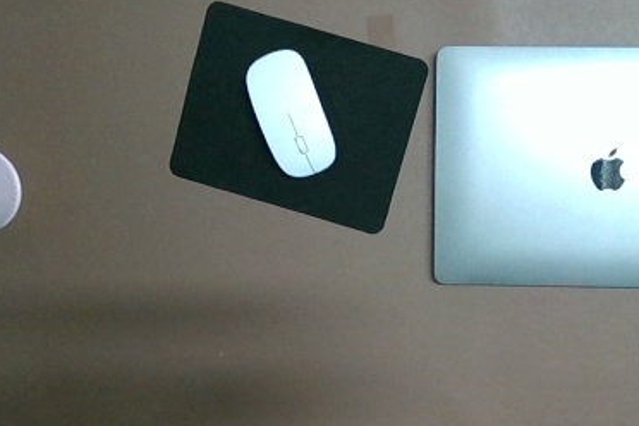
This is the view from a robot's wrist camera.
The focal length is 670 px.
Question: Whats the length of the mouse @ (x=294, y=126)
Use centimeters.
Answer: 11.1

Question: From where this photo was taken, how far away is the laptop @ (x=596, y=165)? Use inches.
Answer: 23.2

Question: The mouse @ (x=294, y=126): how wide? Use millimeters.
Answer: 56

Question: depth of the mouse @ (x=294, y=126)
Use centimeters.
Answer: 58.2

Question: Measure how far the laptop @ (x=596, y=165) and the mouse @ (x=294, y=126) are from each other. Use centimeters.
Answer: 26.9

